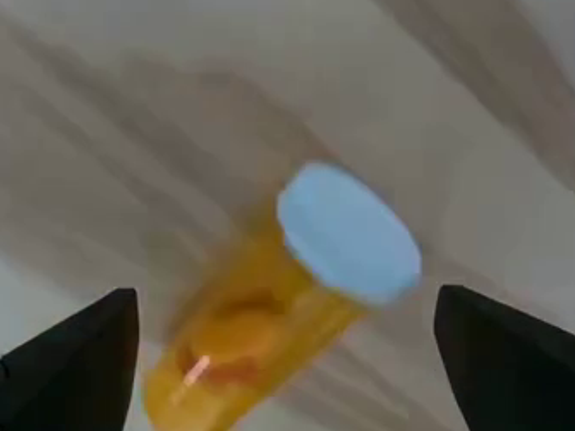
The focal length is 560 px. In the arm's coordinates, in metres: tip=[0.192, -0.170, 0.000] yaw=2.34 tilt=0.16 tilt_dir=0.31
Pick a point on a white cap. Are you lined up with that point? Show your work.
White cap: pixel (351, 242)
Going straight down, the gripper lands at: (286, 313)
Error right in the picture ~ 0.012 m
Error up in the picture ~ 0.014 m
Picture right, in the arm's axes = (cos(yaw), sin(yaw)) = (cos(2.34), sin(2.34)) = (-0.696, 0.718)
Picture up, in the arm's axes = (-sin(yaw), cos(yaw)) = (-0.718, -0.696)
Move = error right * picture right + error up * picture up = 0.012 * (-0.696, 0.718) + 0.014 * (-0.718, -0.696) = (-0.018, -0.001) m
New position = tip + move = (0.192, -0.170) + (-0.018, -0.001) = (0.174, -0.171) m
Length of the move = sqrt((-0.018)**2 + (-0.001)**2) = 0.018 m
Lined up (within 0.02 m)? 0.018 < 0.02, so yes
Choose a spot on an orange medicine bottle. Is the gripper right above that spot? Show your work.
Orange medicine bottle: pixel (323, 263)
Going straight down, the gripper lands at: (286, 313)
Error right in the picture ~ 0.007 m
Error up in the picture ~ 0.010 m
Picture right, in the arm's axes = (cos(yaw), sin(yaw)) = (cos(2.34), sin(2.34)) = (-0.696, 0.718)
Picture up, in the arm's axes = (-sin(yaw), cos(yaw)) = (-0.718, -0.696)
Move = error right * picture right + error up * picture up = 0.007 * (-0.696, 0.718) + 0.010 * (-0.718, -0.696) = (-0.012, -0.002) m
New position = tip + move = (0.192, -0.170) + (-0.012, -0.002) = (0.180, -0.172) m
Length of the move = sqrt((-0.012)**2 + (-0.002)**2) = 0.012 m
Lined up (within 0.02 m)? 0.012 < 0.02, so yes
